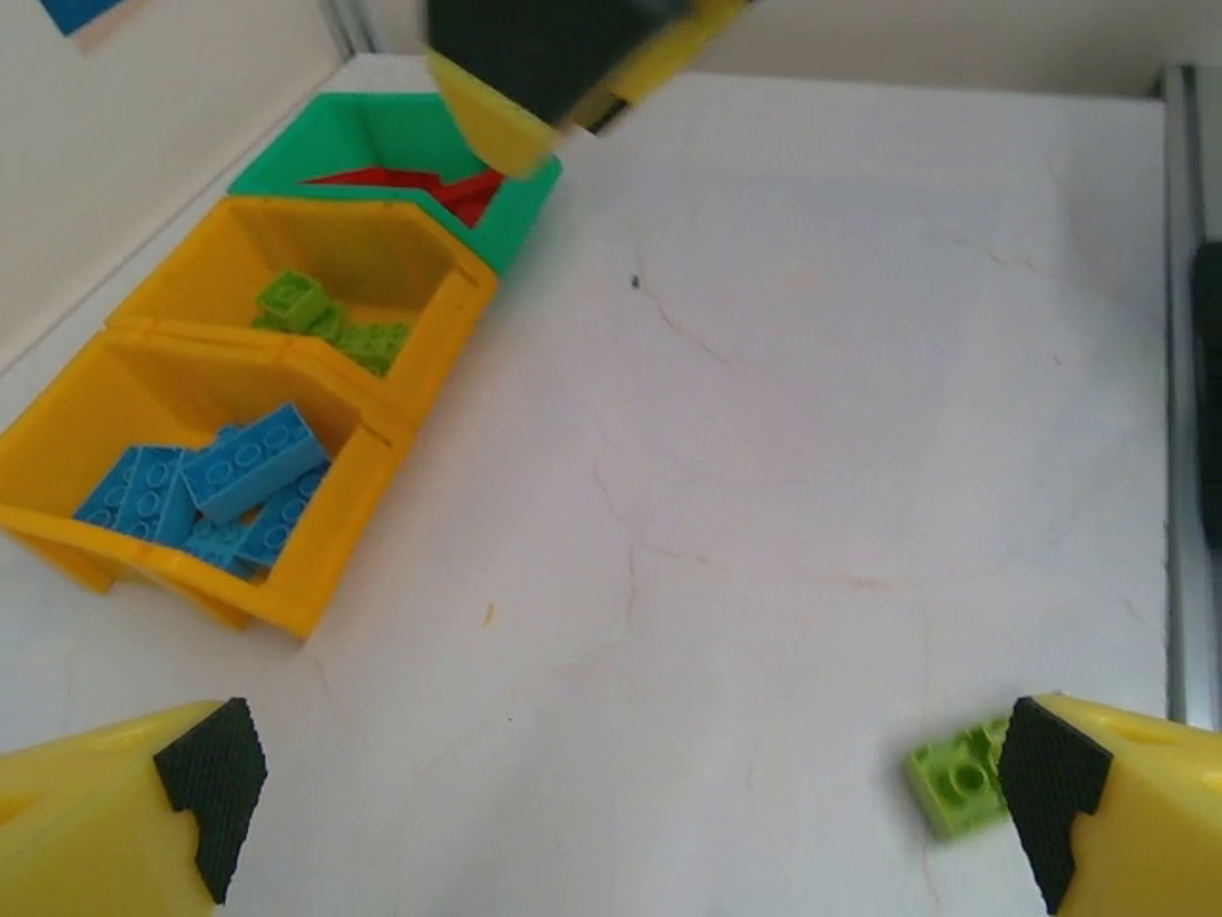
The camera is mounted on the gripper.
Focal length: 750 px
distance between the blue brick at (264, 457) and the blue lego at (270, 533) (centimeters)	3.8
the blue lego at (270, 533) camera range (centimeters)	37.4
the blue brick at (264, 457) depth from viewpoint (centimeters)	37.4
